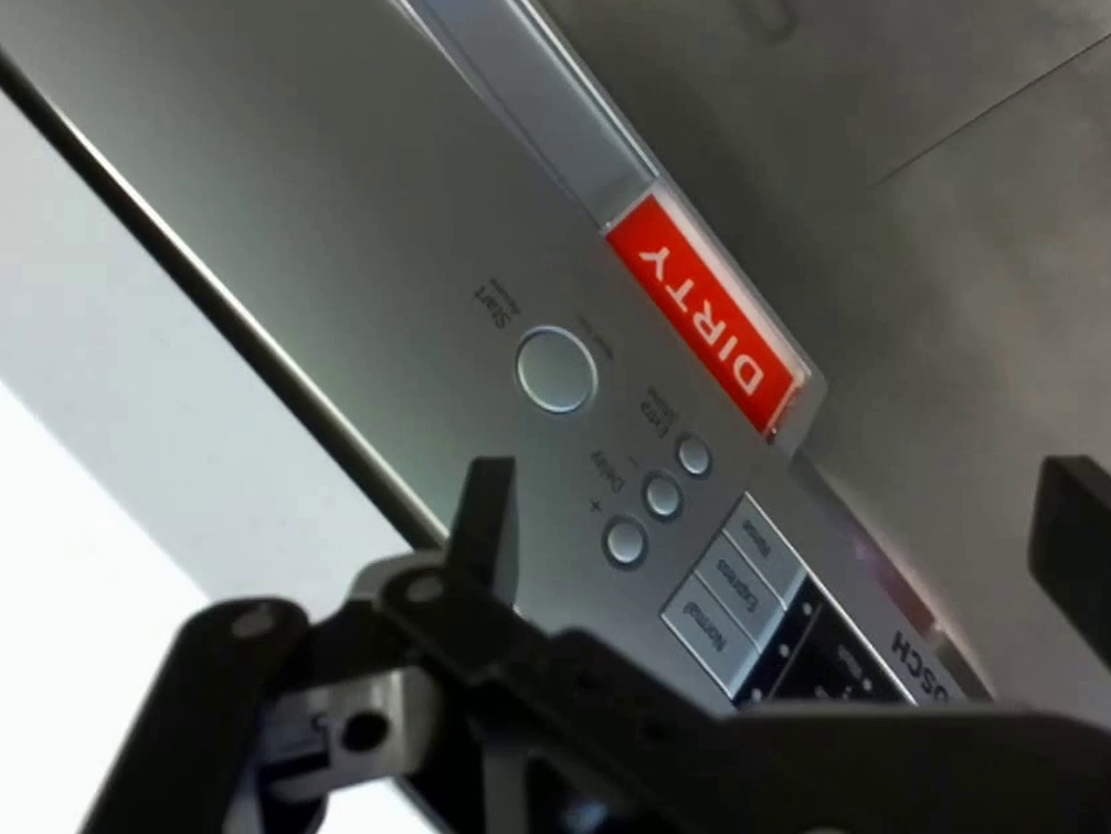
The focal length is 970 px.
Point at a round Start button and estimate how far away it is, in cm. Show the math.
Pixel: (556, 371)
Edges: (525, 336), (586, 403)
Size in pixels = √((586 − 525)² + (403 − 336)²) = 91 px
True size ≈ 2.2 cm
Depth = focal length × true size / size in pixels = 970 × 2.2 / 91 = 23.5 cm
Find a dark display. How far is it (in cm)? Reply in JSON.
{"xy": [833, 672], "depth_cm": 25.5}
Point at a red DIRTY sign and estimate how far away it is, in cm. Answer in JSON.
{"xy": [701, 312], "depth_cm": 28.7}
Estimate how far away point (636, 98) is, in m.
0.939
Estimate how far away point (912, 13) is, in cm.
81.7
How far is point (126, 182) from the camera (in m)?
0.193
